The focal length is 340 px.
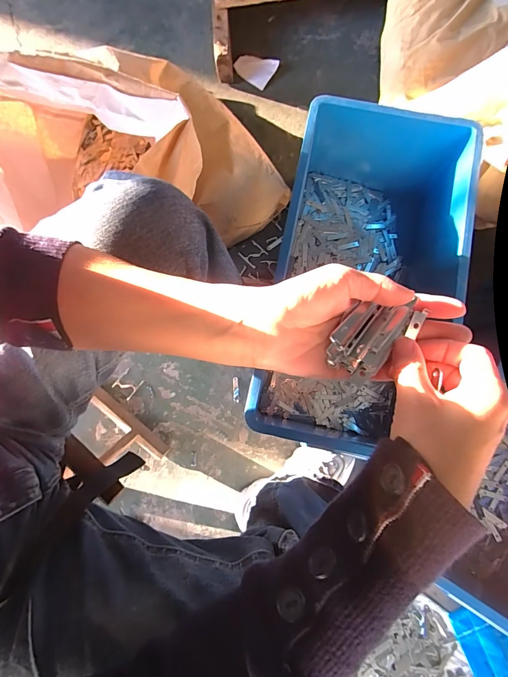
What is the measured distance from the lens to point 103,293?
21.8 centimetres

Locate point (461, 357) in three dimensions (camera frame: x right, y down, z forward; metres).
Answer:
(0.134, 0.012, 0.217)

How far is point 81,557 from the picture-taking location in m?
0.303

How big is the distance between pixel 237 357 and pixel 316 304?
2.35 inches

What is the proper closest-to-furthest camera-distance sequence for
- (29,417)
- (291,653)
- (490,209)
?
(291,653) → (29,417) → (490,209)

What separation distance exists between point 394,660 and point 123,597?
24.24 inches

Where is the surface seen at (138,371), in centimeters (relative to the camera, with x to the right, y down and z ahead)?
(-25.0, 7.2, 73.1)

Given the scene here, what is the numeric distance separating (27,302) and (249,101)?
867 millimetres

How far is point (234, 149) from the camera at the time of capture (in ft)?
2.308

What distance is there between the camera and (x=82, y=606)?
0.904ft

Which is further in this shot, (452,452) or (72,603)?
(72,603)

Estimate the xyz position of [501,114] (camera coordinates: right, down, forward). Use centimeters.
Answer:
(45.8, -41.4, 62.3)

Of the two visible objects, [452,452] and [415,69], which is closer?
[452,452]

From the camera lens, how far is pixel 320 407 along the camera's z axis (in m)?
0.690

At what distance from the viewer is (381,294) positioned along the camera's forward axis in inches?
8.55

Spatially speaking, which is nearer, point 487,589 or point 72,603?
point 72,603

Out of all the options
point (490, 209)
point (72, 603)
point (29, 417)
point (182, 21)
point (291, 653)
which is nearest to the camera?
point (291, 653)

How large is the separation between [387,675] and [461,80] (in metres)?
1.132

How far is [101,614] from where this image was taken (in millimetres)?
267

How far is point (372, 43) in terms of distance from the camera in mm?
906

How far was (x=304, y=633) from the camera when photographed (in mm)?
162

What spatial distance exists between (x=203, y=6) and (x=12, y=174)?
740 millimetres

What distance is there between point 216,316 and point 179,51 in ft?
3.445
